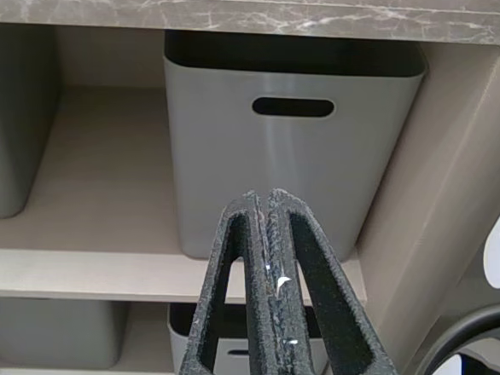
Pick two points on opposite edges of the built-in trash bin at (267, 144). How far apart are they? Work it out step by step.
Real size ~ 23.1 cm
Edge pixels: (172, 144), (394, 145)
Size in pixels = sqrt((394 - 172)**2 + (145 - 144)**2) = 222 px
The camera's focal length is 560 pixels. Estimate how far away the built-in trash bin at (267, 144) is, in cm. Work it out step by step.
Distance from the camera = focal length * real size / size in pixels = 560 * 23.1 / 222 = 58.3 cm
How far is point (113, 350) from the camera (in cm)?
103.1
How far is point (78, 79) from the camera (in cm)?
99.0
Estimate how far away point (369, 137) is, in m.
0.57
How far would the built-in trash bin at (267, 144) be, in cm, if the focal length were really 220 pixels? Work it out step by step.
Distance from the camera = focal length * real size / size in pixels = 220 * 23.1 / 222 = 22.9 cm
